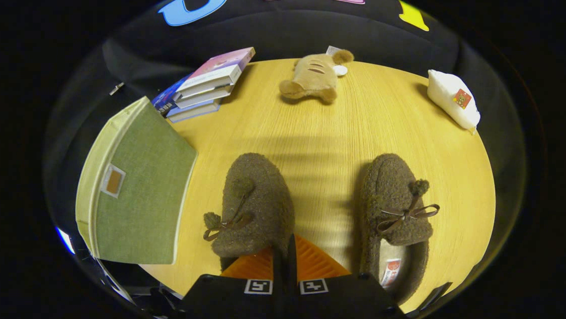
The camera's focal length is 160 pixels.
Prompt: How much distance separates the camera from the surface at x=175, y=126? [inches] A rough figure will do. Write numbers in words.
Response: Sixteen inches

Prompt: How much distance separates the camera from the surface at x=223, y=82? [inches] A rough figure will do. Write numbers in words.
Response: Twelve inches

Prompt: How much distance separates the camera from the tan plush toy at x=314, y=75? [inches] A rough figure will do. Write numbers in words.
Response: Twelve inches

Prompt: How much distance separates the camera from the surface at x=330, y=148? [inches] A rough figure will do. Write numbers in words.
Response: Ten inches

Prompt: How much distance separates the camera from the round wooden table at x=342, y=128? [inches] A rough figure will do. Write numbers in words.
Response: Eleven inches

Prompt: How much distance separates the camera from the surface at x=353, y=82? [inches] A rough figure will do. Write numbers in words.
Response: Fourteen inches

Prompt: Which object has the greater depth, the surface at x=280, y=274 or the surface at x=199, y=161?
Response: The surface at x=199, y=161

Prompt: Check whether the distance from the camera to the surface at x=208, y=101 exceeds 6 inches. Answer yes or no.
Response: Yes

